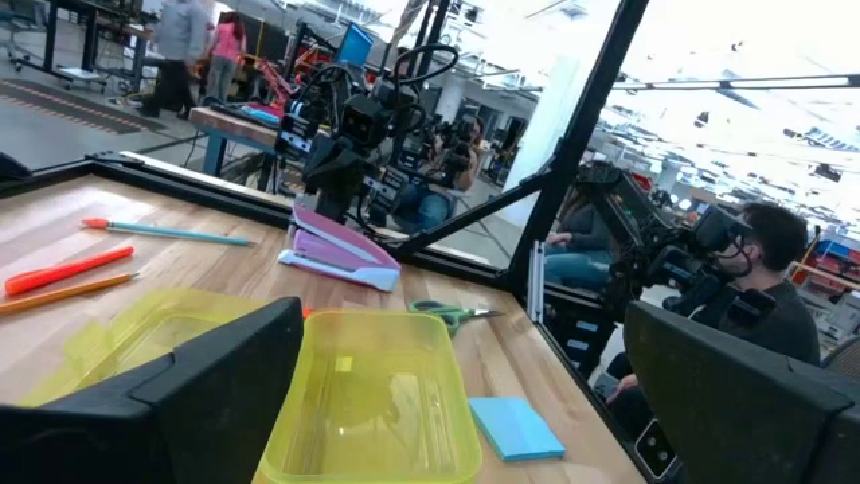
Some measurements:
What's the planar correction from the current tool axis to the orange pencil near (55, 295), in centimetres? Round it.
Go 34 centimetres left and 11 centimetres down.

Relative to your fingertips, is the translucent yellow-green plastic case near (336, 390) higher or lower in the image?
The translucent yellow-green plastic case near (336, 390) is lower in the image.

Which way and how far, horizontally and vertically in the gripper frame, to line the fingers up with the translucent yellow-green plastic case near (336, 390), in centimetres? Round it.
Shift 10 centimetres left and 20 centimetres down.

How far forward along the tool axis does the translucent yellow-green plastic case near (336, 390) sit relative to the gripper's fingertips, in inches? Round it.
Approx. 9 inches.

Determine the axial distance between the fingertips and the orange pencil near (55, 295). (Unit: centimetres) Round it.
Approximately 24 centimetres.

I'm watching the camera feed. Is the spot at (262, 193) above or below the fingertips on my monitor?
In the image, the spot at (262, 193) is above the fingertips.

